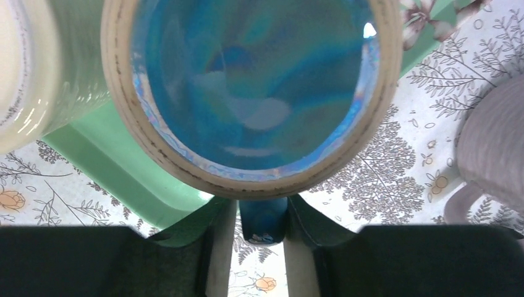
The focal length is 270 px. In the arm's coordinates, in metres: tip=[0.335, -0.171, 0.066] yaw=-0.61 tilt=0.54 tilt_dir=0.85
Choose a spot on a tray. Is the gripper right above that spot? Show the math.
Tray: at (93, 142)
Spot straight below the gripper: (259, 184)
Error right in the image ≈ -0.118 m
Error up in the image ≈ 0.009 m
Image right, in the arm's axes = (cos(yaw), sin(yaw)) = (cos(-0.61), sin(-0.61)) = (0.820, -0.573)
Image up, in the arm's axes = (-sin(yaw), cos(yaw)) = (0.573, 0.820)
Move = error right * image right + error up * image up = -0.118 * (0.820, -0.573) + 0.009 * (0.573, 0.820) = (-0.092, 0.075) m
New position = tip + move = (0.335, -0.171) + (-0.092, 0.075) = (0.243, -0.096) m
Length of the move = sqrt((-0.092)^2 + 0.075^2) = 0.119 m
Lined up (within 0.02 m)? 0.119 >= 0.02, so no
